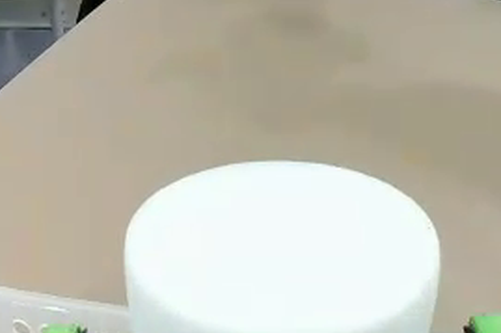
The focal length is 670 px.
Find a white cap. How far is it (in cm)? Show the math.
Location: (284, 278)
Edge pixels: (127, 279), (436, 279)
Size in pixels = 436 - 127 = 309 px
Physical size ≈ 4.6 cm
Distance = focal length × physical size / size in pixels = 670 × 4.6 / 309 = 10.0 cm
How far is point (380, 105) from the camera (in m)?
0.602
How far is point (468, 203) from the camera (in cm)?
45.4
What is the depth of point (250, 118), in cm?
56.9
